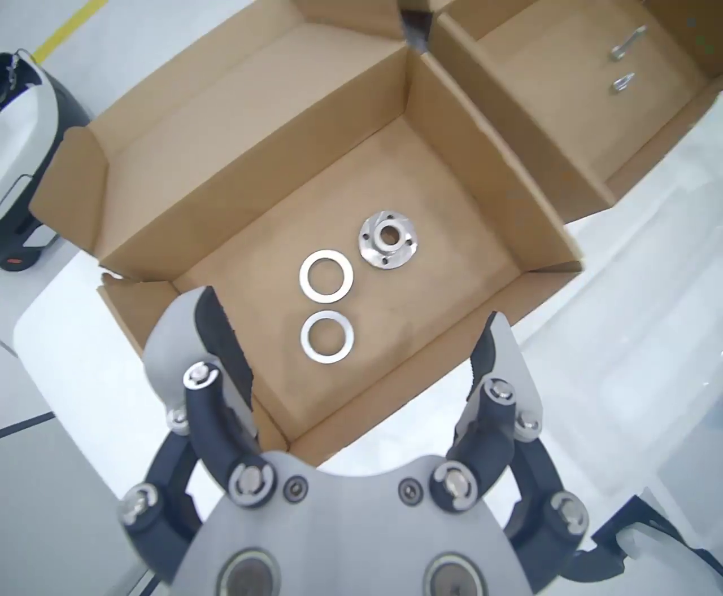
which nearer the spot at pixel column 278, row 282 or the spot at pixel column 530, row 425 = spot at pixel column 530, row 425
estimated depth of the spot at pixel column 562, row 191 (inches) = 8.9
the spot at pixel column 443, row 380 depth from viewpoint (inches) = 10.4
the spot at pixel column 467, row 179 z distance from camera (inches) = 10.0
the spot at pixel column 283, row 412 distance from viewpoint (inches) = 10.4
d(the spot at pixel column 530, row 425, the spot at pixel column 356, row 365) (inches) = 7.8
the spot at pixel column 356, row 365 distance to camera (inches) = 10.4
